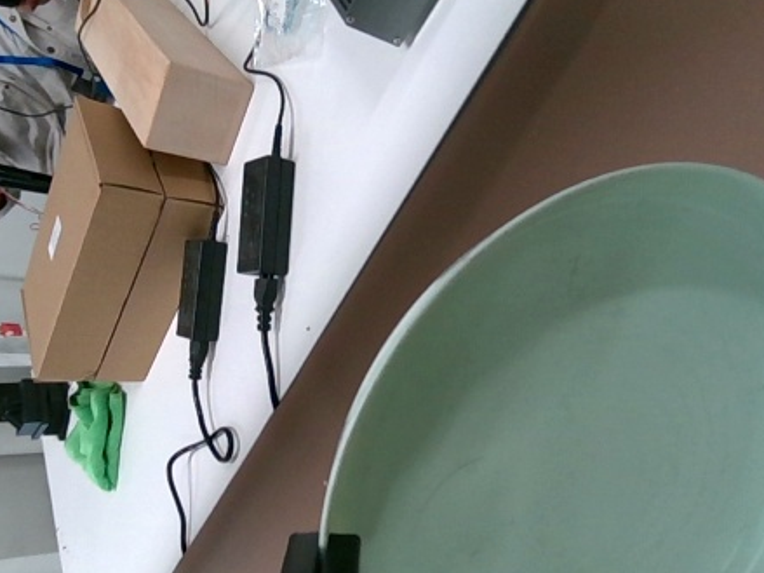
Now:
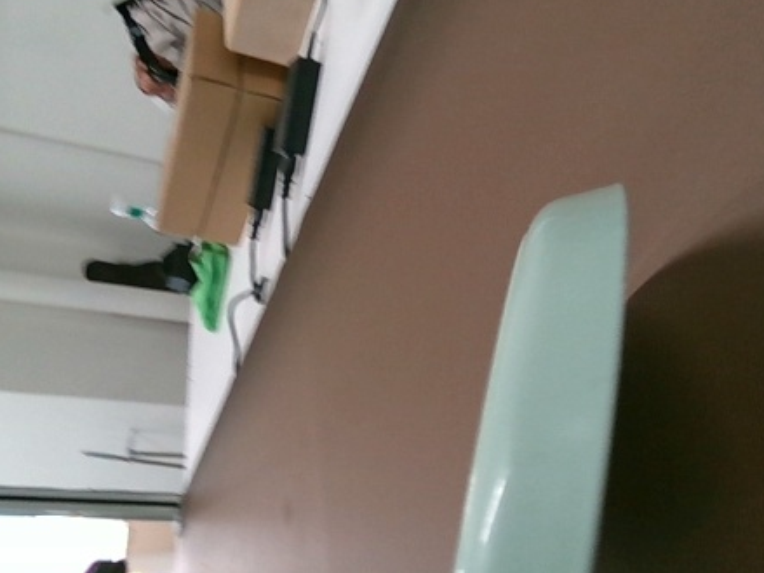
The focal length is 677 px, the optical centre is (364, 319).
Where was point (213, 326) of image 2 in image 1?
[112, 484]
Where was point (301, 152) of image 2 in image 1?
[284, 272]
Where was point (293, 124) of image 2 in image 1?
[267, 237]
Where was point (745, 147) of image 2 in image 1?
out of view
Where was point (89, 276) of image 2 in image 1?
out of view
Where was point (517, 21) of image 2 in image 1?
out of view
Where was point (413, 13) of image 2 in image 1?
[528, 107]
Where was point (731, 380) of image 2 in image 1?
out of view
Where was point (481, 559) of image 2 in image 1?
out of view
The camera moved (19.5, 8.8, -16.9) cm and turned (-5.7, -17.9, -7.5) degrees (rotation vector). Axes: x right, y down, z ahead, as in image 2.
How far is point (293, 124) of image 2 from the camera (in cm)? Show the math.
Same point in image 1: (267, 237)
Lens distortion: small
With the camera's turn undone = (267, 237) rotated by (5.7, 17.9, 7.5) degrees = (497, 168)
Shift in x = 497 - 293 = 204 px
Pixels from centre = 497 - 364 = 133 px
Depth = (focal length * move right - pixels from centre * move ahead) / shift = (677 * 19.5 - 133 * (-16.9)) / 204 = (13201.5 - (-2247.7)) / 204 = 15449.2 / 204 = 75.7 cm
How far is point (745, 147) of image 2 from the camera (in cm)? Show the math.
Same point in image 1: out of view, so can't triangulate
Estimated depth: about 21.2 cm
